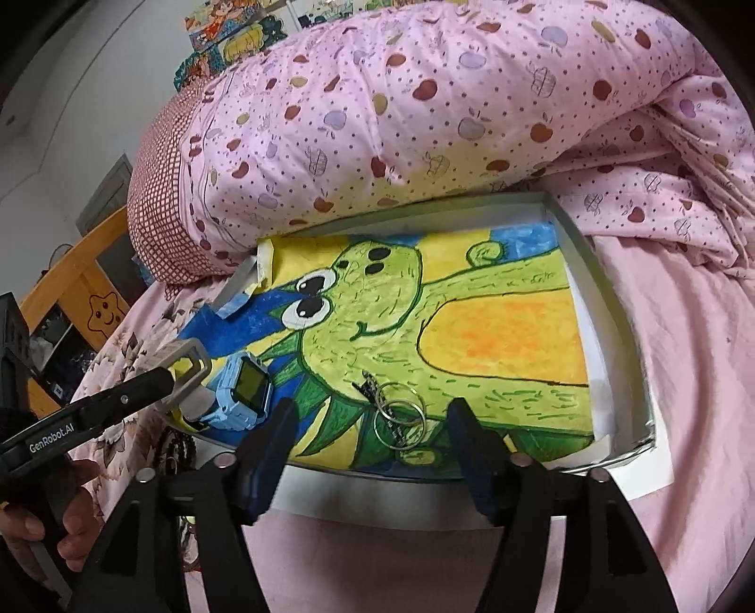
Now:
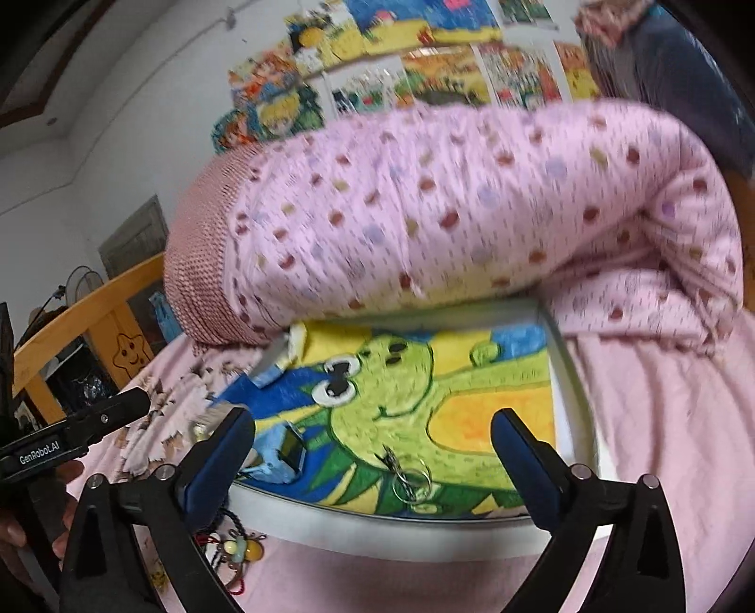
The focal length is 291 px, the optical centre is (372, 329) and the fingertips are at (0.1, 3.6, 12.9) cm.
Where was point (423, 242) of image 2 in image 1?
[394, 117]
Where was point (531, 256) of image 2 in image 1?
[533, 130]
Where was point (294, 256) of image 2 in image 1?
[247, 161]
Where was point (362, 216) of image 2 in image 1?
[320, 104]
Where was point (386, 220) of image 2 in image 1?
[349, 101]
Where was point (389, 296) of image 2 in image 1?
[360, 189]
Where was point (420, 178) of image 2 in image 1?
[387, 55]
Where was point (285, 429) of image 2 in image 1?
[241, 362]
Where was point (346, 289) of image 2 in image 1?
[308, 187]
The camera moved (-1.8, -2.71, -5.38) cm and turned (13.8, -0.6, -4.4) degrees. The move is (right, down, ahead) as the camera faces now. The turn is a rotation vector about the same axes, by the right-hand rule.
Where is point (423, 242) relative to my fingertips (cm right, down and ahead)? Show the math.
Match in image 1: (394, 117)
Lens distortion: too large to triangulate
Depth by eye ≈ 25.4 cm
Right of the camera ≈ 4.6 cm
Down from the camera ≈ -7.9 cm
Offset = (right, down, depth) - fingertips = (4.6, -7.9, 25.4) - (0.1, 3.6, 12.9) = (4.5, -11.5, 12.5) cm
If I closed now, would that point be between the fingertips? no
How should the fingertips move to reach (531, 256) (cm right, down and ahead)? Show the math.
Match in image 1: (533, 130)
Lens distortion: too large to triangulate
Depth by eye ≈ 22.8 cm
Right of the camera ≈ 14.4 cm
Down from the camera ≈ -6.5 cm
Offset = (right, down, depth) - fingertips = (14.4, -6.5, 22.8) - (0.1, 3.6, 12.9) = (14.3, -10.1, 9.9) cm
If I closed now, would that point be between the fingertips? no
